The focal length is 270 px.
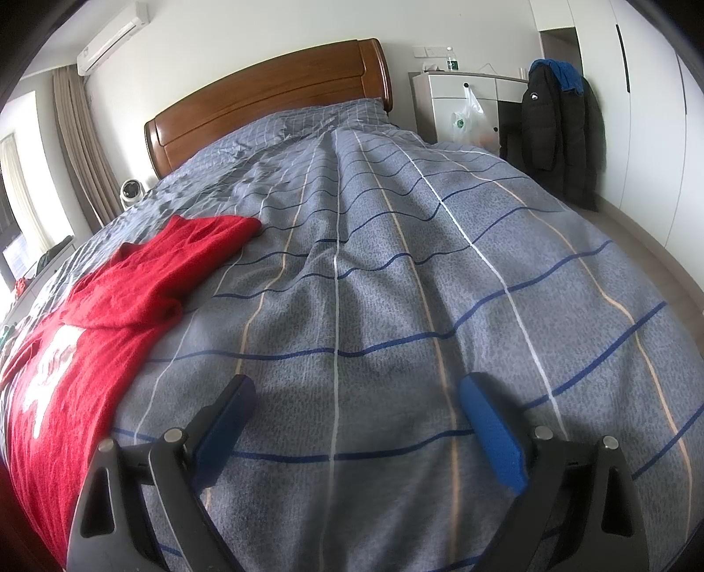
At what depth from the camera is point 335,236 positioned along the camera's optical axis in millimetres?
189

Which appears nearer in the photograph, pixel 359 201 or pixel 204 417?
pixel 204 417

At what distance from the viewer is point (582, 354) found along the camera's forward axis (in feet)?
0.240

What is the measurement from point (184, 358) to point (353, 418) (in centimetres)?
9.0

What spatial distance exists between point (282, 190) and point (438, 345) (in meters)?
0.286

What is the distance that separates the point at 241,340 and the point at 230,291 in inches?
2.06

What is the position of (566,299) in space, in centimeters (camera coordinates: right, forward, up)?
(8.9, 8.9, 0.1)

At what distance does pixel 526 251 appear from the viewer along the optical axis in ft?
0.385

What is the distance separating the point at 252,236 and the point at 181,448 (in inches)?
7.79

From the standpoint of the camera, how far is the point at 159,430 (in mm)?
86

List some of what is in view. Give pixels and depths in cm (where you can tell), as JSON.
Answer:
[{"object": "red sweater", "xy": [101, 308]}, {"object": "grey-blue checked bedspread", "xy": [396, 286], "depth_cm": 13.1}, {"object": "white printed motif", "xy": [49, 365]}]

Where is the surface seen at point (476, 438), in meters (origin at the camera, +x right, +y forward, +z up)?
(0.042, 0.079, -0.048)

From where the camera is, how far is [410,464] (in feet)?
0.247

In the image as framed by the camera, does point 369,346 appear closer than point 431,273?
Yes

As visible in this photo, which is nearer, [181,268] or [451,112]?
[181,268]

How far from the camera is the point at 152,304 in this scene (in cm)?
14.3

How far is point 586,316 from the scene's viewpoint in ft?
0.260

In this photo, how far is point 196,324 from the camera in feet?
0.459
